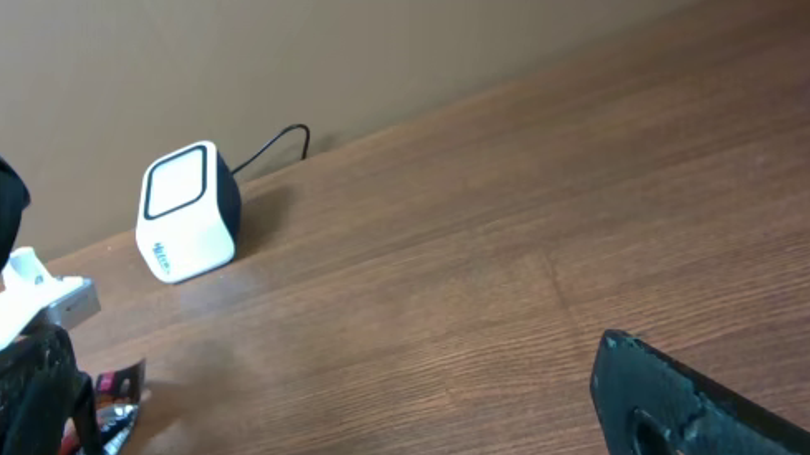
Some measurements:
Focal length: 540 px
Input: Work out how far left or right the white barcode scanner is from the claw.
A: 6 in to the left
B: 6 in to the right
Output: A: 6 in to the left
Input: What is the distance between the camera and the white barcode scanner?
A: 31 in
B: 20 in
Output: B: 20 in
